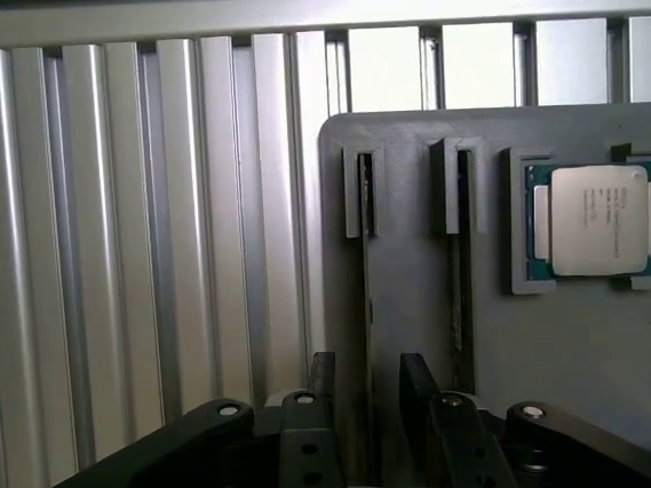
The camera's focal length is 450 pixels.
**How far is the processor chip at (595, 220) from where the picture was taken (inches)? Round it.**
Depth: 7 inches.

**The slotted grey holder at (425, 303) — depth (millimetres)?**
I'd estimate 186 millimetres.

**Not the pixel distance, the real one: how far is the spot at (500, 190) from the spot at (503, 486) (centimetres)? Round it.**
Roughly 13 centimetres in a straight line.

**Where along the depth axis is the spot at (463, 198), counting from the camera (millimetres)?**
That's 163 millimetres.

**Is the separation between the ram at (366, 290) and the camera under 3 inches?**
no

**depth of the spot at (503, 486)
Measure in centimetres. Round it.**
7 centimetres, roughly.

